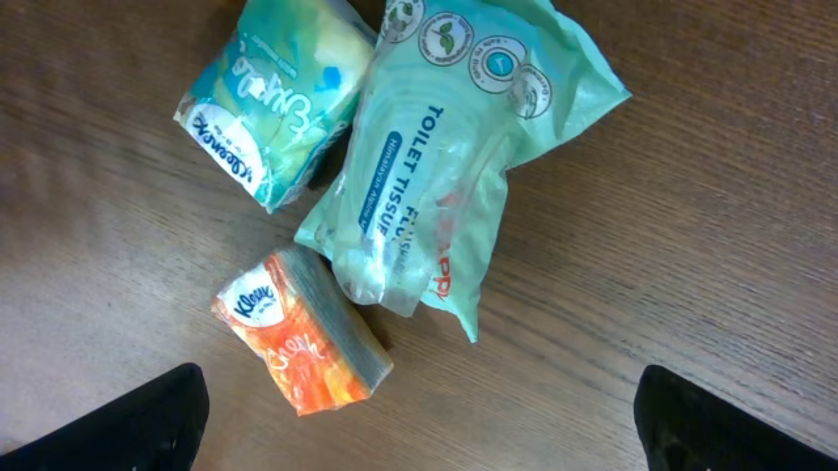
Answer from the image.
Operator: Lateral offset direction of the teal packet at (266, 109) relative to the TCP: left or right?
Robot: left
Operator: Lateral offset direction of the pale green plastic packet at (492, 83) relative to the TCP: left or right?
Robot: right
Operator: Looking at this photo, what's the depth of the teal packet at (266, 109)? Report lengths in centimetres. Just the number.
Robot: 14.2
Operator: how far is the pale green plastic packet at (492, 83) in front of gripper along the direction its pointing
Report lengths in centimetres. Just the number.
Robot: 4.2
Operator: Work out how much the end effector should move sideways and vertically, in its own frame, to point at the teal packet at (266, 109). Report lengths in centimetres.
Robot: 5.0 left, then 5.0 up
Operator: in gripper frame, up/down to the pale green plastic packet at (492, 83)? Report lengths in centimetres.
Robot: 6.1 up
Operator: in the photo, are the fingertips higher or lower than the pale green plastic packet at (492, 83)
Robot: lower
